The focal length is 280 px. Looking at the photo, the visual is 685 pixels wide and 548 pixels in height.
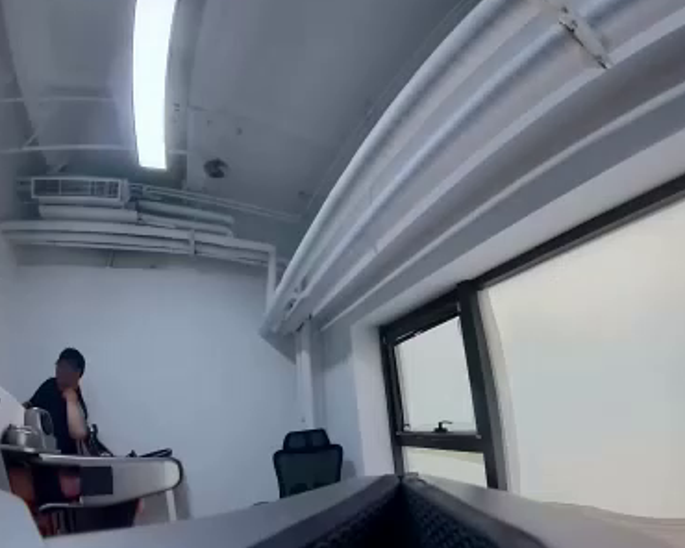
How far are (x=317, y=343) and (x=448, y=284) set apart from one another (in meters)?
1.592

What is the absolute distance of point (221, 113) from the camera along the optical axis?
2.159 m

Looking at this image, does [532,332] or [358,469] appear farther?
[358,469]

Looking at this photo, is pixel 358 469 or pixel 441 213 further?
pixel 358 469

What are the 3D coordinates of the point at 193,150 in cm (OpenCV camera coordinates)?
(-130.8, -109.8, 241.5)

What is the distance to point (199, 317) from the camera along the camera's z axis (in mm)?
2685

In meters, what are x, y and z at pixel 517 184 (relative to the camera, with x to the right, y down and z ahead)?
(0.653, -0.381, 0.965)

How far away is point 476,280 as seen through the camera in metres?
1.413

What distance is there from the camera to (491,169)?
1030mm

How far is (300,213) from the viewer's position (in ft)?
10.679

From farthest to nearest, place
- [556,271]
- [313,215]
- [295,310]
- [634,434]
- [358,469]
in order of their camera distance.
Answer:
[313,215]
[295,310]
[358,469]
[556,271]
[634,434]

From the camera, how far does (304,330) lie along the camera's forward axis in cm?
264.6

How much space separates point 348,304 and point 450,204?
118.7cm

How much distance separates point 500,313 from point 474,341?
20.3cm

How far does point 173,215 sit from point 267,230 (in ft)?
3.064

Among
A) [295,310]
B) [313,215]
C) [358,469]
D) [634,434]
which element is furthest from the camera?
[313,215]

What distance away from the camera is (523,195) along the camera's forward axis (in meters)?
0.938

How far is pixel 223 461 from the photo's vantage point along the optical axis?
213.0cm

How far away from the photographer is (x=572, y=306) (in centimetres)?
94.4

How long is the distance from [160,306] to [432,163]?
8.895ft

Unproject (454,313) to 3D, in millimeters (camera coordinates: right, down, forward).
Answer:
(643, 216, 1521)

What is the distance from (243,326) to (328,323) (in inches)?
35.45

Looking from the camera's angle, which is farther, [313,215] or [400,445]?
[313,215]
